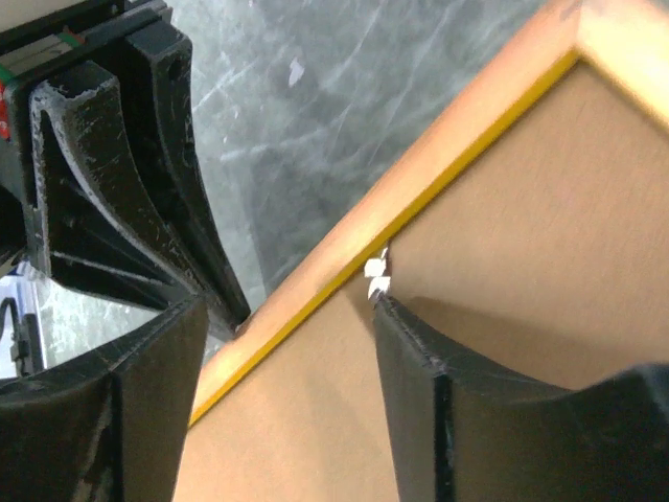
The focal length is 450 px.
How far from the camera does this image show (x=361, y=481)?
0.170 meters

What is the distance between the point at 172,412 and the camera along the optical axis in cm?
10.4

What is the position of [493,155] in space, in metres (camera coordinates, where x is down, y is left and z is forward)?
(-0.027, -0.045, 0.132)

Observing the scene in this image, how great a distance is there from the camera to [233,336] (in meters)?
0.202

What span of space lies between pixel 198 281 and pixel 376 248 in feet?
0.238

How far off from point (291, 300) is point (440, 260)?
6.3 cm

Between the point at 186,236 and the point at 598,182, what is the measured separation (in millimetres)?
136

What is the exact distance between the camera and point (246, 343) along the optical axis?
0.655ft

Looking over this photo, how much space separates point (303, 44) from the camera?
0.209 meters

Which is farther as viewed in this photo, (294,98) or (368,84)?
(294,98)

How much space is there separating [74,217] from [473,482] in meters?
0.156

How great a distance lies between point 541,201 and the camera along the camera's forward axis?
12.3 cm

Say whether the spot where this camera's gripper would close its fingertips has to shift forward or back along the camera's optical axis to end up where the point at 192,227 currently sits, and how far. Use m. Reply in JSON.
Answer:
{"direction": "forward", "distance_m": 0.024}

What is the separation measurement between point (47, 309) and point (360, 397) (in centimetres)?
45.3

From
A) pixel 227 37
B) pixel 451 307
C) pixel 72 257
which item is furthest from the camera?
pixel 227 37

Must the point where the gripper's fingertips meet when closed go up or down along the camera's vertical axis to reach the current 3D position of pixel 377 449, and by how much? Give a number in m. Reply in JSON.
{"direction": "down", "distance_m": 0.054}

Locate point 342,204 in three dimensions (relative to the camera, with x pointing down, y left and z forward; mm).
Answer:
(-19, -3, 188)

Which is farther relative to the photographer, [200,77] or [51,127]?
[200,77]

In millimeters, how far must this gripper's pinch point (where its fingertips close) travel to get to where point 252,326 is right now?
55

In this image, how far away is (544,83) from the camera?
12.0 centimetres

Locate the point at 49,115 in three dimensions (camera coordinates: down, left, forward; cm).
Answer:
(-3.5, 7.4, 11.2)

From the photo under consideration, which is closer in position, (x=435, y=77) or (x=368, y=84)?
(x=435, y=77)

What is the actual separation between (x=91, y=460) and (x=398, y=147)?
0.139 metres

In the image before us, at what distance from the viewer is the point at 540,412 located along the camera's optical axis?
0.145 feet

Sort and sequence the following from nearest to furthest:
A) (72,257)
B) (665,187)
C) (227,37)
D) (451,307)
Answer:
(665,187) < (451,307) < (72,257) < (227,37)

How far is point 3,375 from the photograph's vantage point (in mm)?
574

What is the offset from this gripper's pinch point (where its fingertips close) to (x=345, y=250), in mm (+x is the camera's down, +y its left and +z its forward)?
(-18, -18, 11)
